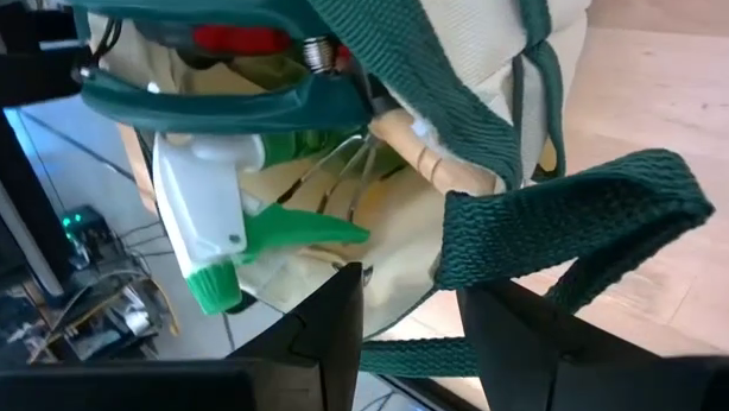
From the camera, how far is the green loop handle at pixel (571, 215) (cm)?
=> 8.0 centimeters
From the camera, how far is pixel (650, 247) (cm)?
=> 8.2 centimeters
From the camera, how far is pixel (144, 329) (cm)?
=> 390.4 centimeters
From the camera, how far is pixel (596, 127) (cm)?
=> 18.2 centimeters
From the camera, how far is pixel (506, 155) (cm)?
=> 11.4 centimeters
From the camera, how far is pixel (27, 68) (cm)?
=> 59.4 centimeters
